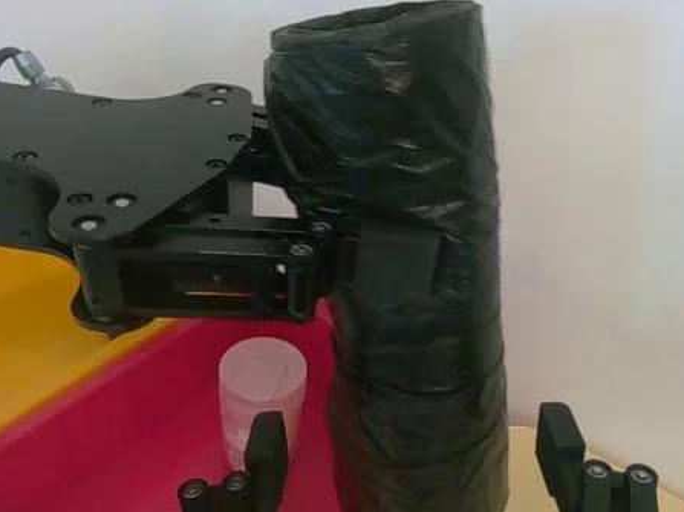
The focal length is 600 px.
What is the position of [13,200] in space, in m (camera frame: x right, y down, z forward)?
(-0.075, -0.012, 0.144)

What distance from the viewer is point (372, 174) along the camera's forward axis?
0.124 m

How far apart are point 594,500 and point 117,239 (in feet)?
0.397

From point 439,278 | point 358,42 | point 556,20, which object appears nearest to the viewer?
point 358,42

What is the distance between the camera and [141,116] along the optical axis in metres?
0.165

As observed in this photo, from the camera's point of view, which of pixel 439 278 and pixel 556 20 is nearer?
pixel 439 278

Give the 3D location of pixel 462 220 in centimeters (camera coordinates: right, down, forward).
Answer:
(2.6, -0.8, 12.9)

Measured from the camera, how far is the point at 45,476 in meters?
0.329

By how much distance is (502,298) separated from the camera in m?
0.334

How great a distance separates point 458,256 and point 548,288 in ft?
0.659

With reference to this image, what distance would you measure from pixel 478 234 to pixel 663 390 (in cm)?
22.6

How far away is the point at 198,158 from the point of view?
14.8cm

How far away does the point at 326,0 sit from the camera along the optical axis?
32.3 centimetres

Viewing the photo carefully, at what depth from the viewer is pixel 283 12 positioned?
34.3 centimetres

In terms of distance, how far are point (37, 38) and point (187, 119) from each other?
0.397 metres

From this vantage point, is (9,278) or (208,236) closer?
(208,236)

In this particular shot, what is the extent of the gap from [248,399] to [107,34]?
11.05 inches

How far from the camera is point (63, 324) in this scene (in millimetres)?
458

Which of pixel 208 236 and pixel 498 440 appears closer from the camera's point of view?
pixel 208 236

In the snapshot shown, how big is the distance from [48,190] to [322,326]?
277mm

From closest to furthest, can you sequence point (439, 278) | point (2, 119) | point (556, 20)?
point (439, 278) < point (2, 119) < point (556, 20)

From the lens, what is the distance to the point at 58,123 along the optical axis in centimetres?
15.7

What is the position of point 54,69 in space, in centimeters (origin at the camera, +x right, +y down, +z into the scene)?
(-22.3, -14.5, 49.3)
